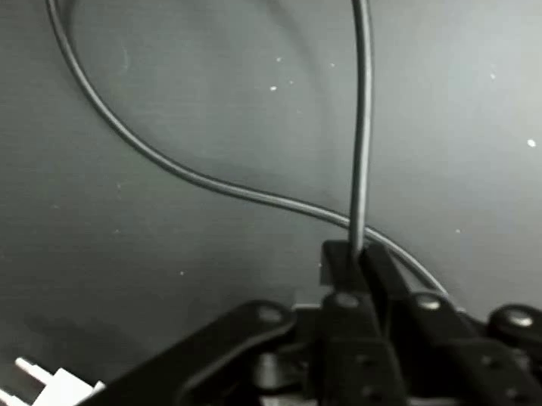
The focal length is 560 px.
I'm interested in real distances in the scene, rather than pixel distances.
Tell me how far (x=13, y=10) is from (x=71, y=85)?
4.0cm

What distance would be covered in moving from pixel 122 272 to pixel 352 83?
0.459 feet

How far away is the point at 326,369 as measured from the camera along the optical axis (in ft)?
0.324

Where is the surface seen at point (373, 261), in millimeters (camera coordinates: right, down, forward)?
(28, 16, 153)

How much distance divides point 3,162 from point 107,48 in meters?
0.072

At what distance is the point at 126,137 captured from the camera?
255 millimetres

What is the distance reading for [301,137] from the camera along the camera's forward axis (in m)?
0.259

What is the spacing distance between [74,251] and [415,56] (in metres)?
0.183

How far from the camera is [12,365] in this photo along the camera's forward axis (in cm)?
26.8

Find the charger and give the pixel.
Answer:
[55, 401]

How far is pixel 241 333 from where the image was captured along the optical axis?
0.367 ft

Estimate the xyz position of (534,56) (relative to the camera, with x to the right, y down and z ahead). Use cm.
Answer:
(11.9, -6.7, 25.7)

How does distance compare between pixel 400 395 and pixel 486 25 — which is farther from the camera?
pixel 486 25

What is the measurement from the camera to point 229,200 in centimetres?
26.1

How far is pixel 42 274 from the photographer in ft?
0.863

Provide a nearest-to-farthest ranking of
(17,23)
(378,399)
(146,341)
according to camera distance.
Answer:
(378,399) < (17,23) < (146,341)

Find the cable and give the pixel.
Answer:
(363, 109)

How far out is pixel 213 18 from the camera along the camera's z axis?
0.250 metres

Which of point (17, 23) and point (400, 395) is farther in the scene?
point (17, 23)
